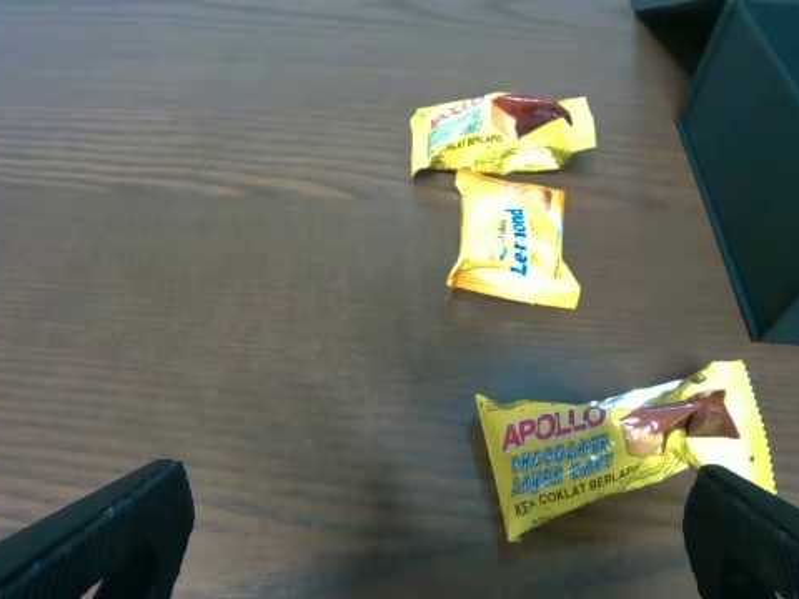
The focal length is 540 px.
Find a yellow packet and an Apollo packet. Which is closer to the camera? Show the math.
Yellow packet: pixel (585, 451), depth ≈ 18.5 cm
Apollo packet: pixel (510, 267), depth ≈ 25.5 cm
Comparison: 18.5 < 25.5
Closer: yellow packet
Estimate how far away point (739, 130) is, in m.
0.276
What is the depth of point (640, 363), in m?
0.243
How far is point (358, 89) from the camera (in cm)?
37.4
